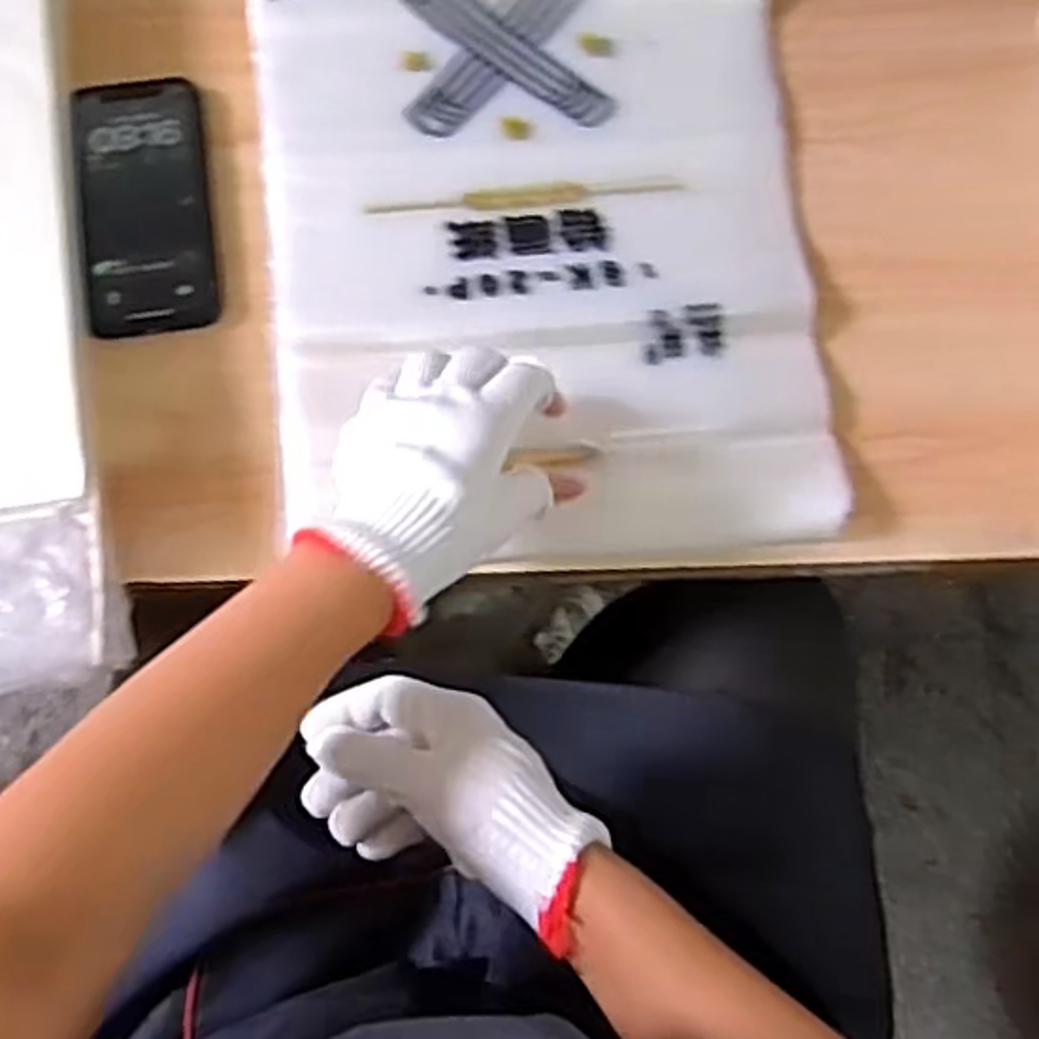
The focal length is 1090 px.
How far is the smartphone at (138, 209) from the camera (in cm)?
61.1
